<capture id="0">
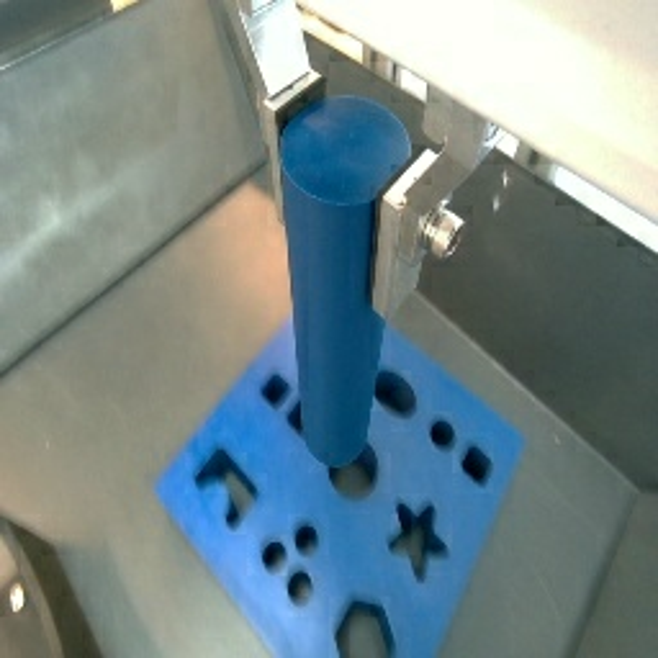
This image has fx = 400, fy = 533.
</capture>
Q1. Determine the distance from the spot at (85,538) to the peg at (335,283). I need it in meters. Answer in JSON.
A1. {"answer_m": 0.357}

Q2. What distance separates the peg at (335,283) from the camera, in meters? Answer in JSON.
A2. {"answer_m": 0.133}

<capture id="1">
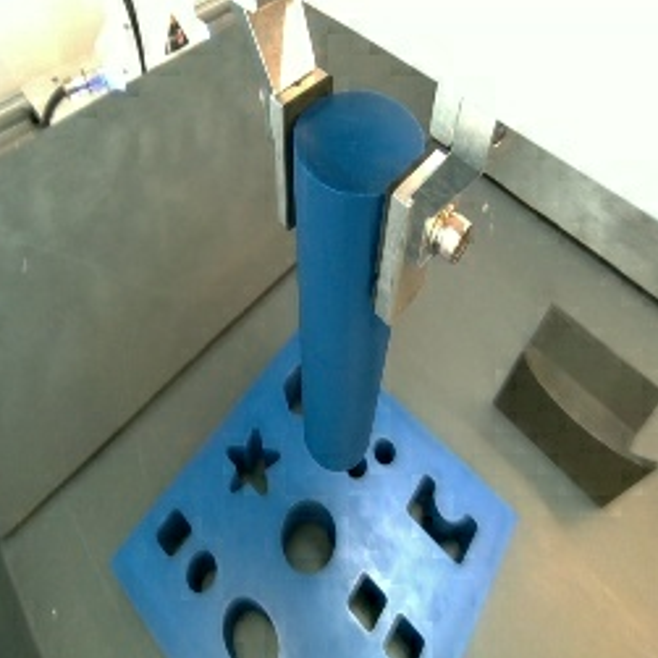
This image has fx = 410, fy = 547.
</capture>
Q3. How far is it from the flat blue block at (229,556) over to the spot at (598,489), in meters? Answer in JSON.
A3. {"answer_m": 0.333}

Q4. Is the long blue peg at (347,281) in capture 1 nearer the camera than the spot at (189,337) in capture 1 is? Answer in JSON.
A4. {"answer": true}

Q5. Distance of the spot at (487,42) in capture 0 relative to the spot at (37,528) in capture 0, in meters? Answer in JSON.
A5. {"answer_m": 0.454}

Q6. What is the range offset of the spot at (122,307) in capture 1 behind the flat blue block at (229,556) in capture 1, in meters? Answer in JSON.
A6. {"answer_m": 0.088}

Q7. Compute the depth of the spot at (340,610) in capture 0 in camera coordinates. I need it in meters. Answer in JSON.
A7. {"answer_m": 0.292}

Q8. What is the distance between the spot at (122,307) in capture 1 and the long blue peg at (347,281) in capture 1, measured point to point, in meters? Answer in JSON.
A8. {"answer_m": 0.338}

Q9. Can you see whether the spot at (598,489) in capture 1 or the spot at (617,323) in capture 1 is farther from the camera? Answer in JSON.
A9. {"answer": "spot at (617,323) in capture 1"}

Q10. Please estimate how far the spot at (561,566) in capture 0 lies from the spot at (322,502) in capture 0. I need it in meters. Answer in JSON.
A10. {"answer_m": 0.217}

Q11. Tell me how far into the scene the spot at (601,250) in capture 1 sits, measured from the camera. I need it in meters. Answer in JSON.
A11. {"answer_m": 0.530}

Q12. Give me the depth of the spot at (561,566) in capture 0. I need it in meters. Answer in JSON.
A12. {"answer_m": 0.348}

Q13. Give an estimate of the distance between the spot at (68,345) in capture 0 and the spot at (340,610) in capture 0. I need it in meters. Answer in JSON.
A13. {"answer_m": 0.376}

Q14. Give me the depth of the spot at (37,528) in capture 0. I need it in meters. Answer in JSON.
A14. {"answer_m": 0.370}

